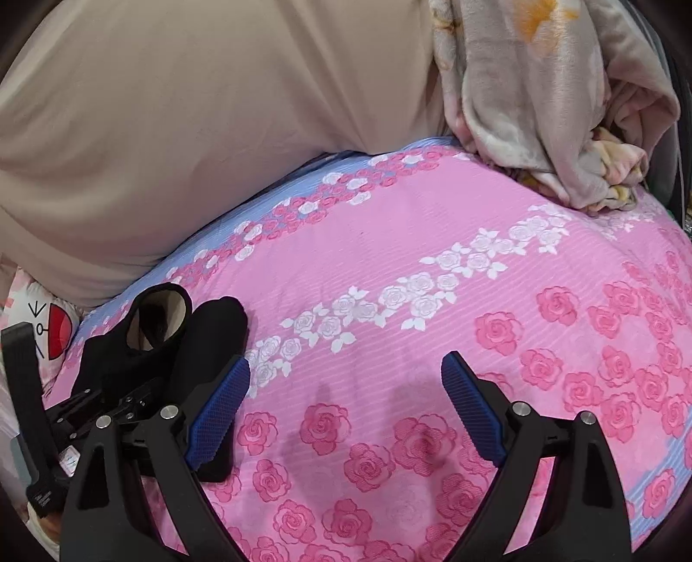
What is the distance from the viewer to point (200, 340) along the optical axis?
0.20 metres

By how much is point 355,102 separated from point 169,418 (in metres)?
0.46

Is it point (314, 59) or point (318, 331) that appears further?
point (314, 59)

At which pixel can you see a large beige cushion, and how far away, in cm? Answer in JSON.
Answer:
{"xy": [173, 108], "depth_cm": 28.6}

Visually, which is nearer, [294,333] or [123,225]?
[294,333]

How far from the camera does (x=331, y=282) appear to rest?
26.2 cm

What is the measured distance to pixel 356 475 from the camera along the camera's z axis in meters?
0.13

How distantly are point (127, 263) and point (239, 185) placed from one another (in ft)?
1.19

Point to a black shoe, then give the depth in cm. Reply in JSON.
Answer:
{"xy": [212, 329], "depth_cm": 21.1}

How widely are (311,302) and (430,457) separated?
0.563 feet

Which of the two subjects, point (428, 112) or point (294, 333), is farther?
point (428, 112)

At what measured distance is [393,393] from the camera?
0.16m

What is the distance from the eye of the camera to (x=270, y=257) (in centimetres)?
34.5

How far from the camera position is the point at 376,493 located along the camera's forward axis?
0.12 m

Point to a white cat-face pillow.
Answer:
(47, 329)

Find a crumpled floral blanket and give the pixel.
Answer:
(541, 87)

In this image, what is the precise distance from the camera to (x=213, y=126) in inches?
13.24

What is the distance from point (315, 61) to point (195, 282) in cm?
40.5

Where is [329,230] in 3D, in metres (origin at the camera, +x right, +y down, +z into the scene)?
(-0.019, -0.066, 0.338)

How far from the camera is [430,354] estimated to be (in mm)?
171

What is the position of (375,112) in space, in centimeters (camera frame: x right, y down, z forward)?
(5.1, -28.4, 38.2)
